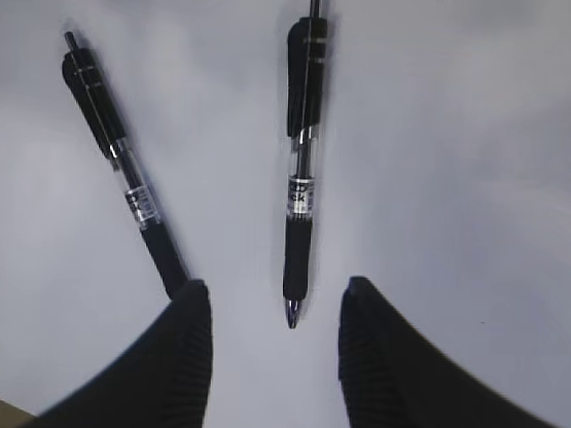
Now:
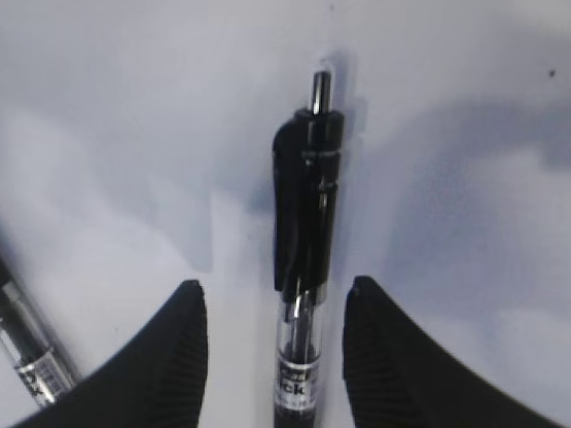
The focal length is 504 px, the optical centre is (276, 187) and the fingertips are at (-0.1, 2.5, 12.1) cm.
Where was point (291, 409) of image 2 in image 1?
[296, 213]
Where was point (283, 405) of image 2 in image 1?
[291, 211]
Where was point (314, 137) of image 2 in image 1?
[310, 30]
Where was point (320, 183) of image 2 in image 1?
[314, 57]
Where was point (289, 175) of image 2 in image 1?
[296, 54]
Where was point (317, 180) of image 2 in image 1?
[312, 55]
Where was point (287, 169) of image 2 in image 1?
[295, 50]
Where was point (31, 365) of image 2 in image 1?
[134, 189]
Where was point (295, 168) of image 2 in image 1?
[300, 49]
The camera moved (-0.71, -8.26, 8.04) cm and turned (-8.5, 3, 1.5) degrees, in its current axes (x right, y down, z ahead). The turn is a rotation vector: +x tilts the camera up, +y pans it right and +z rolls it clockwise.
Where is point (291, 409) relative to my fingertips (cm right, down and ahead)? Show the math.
In image 1: (296, 213)
Lens distortion: small
With the camera's turn undone = (296, 213) rotated by (8.5, -3, -1.5) degrees = (269, 138)
Disparity in y = 138 - 409 = -271 px
Pixels from centre = 138 - 187 = -49 px
Depth = (focal length * move down - pixels from centre * move ahead) / disparity = (504 * (-8.26) - (-49) * 8.04) / (-271) = (-4163.04 - (-393.96)) / (-271) = -3769.08 / (-271) = 13.9 cm
Right of the camera = (x - centre x) * depth / focal length = (291 - 276) * 13.9 / 504 = 0.4 cm
Down from the camera = (y - centre y) * depth / focal length = (409 - 187) * 13.9 / 504 = 6.1 cm
From the fingertips = (right, down, depth) - fingertips = (0.4, 6.1, 13.9) - (-0.1, 2.5, 12.1) = (0.5, 3.6, 1.8) cm
Would closing now pinch that exact spot? no
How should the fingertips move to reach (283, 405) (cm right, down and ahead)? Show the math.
In image 1: (291, 211)
Lens distortion: small
With the camera's turn undone = (291, 211) rotated by (8.5, -3, -1.5) degrees = (264, 136)
Disparity in y = 136 - 405 = -269 px
Pixels from centre = 136 - 187 = -51 px
Depth = (focal length * move down - pixels from centre * move ahead) / disparity = (504 * (-8.26) - (-51) * 8.04) / (-269) = (-4163.04 - (-410.04)) / (-269) = -3753 / (-269) = 14.0 cm
Right of the camera = (x - centre x) * depth / focal length = (283 - 276) * 14.0 / 504 = 0.2 cm
Down from the camera = (y - centre y) * depth / focal length = (405 - 187) * 14.0 / 504 = 6.1 cm
From the fingertips = (right, down, depth) - fingertips = (0.2, 6.1, 14.0) - (-0.1, 2.5, 12.1) = (0.3, 3.6, 1.9) cm
Would closing now pinch that exact spot? no
